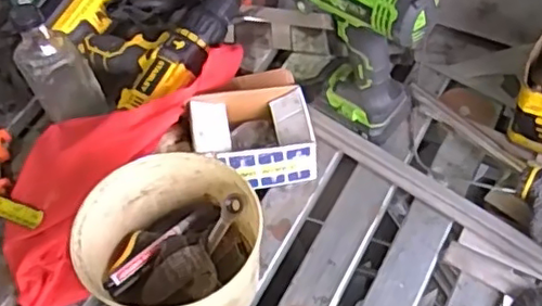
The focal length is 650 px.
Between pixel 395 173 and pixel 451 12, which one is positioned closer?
pixel 395 173

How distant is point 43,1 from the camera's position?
838 millimetres

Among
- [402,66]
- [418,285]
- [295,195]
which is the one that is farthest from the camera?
[402,66]

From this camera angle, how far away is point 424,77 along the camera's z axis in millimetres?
803

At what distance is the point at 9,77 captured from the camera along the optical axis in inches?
33.44

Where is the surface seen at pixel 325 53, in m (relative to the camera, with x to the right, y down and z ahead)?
(0.072, -0.130, 0.854)

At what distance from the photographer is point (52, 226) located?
2.301 ft

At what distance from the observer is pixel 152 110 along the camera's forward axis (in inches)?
28.02

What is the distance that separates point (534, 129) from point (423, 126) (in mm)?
130

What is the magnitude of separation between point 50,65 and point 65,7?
0.452ft

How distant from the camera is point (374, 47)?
2.190 feet

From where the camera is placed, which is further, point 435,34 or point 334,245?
point 435,34

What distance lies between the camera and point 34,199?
0.720 metres

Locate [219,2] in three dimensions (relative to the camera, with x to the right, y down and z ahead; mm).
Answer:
(-60, -179, 785)

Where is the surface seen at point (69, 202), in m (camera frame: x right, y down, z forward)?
(-0.207, 0.051, 0.701)

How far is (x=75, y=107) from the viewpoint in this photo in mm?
788

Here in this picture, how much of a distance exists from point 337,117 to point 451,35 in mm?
206

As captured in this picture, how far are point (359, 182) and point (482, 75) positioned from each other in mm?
208

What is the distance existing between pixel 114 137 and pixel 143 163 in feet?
0.248

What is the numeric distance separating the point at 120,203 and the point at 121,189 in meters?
0.017

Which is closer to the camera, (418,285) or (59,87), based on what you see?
(418,285)

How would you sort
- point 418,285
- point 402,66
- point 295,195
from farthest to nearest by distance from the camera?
1. point 402,66
2. point 295,195
3. point 418,285

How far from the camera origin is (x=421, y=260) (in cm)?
67.8
